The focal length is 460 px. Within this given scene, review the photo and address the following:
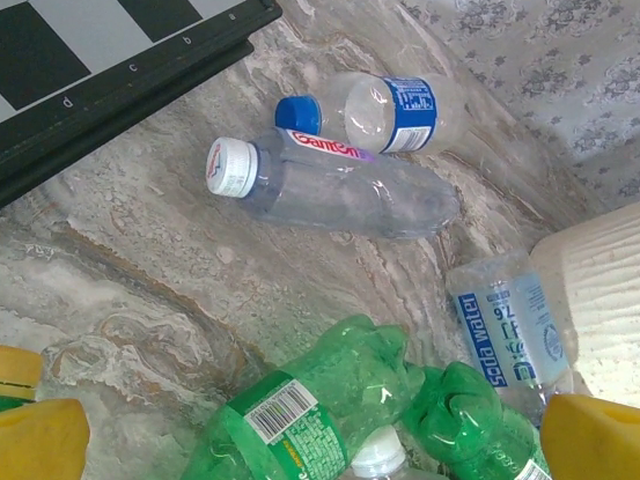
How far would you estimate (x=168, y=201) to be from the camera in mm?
256

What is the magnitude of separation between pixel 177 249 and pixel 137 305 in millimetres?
39

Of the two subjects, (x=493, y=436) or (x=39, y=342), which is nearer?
(x=39, y=342)

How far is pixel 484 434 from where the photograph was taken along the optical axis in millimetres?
274

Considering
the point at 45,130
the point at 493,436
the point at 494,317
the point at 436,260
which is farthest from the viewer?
the point at 436,260

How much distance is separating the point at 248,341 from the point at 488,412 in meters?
0.15

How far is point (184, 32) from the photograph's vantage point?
0.806 feet

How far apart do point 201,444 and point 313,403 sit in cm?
5.5

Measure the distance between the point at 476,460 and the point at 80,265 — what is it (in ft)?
0.84

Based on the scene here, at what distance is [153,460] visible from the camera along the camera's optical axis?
0.21m

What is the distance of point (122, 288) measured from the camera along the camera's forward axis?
22.7 cm

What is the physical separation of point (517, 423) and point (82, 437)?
0.914 ft

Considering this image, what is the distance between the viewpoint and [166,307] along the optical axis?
23.8 cm

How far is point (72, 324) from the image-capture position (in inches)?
8.22

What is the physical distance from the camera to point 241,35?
10.58 inches

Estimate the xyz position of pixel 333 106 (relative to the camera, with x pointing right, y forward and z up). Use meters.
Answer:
(0.009, 0.304, 0.088)

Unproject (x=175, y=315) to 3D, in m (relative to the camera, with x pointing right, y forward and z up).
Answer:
(-0.077, 0.239, -0.040)

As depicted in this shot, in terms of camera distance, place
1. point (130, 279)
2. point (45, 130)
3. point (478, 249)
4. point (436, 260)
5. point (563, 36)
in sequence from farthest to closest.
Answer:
point (563, 36), point (478, 249), point (436, 260), point (130, 279), point (45, 130)

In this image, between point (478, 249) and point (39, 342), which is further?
point (478, 249)

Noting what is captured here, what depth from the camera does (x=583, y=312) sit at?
0.39 metres

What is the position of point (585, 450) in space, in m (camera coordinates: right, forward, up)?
(0.046, 0.079, -0.037)

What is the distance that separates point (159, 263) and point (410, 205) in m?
0.16

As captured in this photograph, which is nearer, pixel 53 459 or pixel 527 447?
pixel 53 459
